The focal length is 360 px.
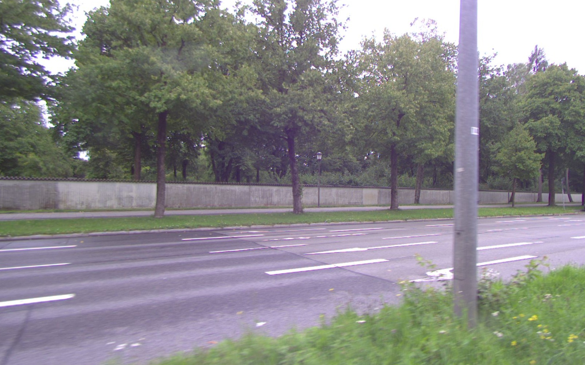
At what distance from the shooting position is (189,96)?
13.0 metres

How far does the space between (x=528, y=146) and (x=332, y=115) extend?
26.2 m

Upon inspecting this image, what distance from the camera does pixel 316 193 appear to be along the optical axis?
34930 millimetres

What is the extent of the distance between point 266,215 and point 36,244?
33.7 ft

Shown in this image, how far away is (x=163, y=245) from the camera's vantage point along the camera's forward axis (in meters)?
9.71

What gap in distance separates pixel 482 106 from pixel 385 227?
17549 millimetres

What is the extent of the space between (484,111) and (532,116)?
13.3m

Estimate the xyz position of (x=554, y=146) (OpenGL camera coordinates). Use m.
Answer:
(27.34, 3.66, -36.90)

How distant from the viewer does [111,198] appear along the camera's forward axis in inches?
1015

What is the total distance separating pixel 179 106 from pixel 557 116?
118ft

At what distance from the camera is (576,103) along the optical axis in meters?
33.5

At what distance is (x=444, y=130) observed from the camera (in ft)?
70.2

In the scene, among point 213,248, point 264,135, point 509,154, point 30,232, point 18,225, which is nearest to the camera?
point 213,248

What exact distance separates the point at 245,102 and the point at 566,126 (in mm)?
34209

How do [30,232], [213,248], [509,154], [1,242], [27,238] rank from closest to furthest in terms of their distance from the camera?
[213,248]
[1,242]
[27,238]
[30,232]
[509,154]

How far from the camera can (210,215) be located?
17430mm

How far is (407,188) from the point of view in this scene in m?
41.5

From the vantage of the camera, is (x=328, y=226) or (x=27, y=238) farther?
(x=328, y=226)

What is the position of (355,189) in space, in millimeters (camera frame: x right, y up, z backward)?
(6591, -722, -37464)

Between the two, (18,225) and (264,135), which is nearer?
(18,225)

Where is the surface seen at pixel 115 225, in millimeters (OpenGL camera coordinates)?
(-6733, -1561, -13793)

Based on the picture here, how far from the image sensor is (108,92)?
47.2ft

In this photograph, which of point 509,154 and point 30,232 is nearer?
point 30,232
